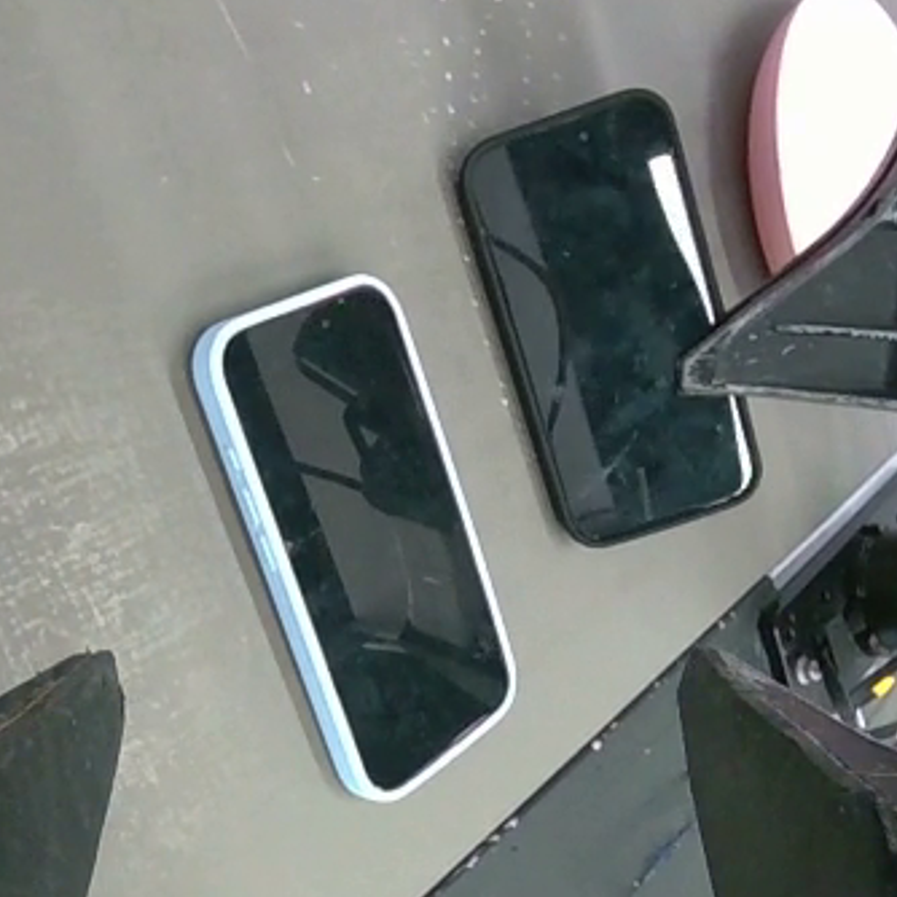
**What's the distance from my viewpoint to the black phone case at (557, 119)?**
The estimated depth of the black phone case from the camera is 386 mm.

**Which way is the black phone case from the fingertips, left or right, and how far?**
Lining my fingers up with the black phone case takes a sideways move of 58 mm right.

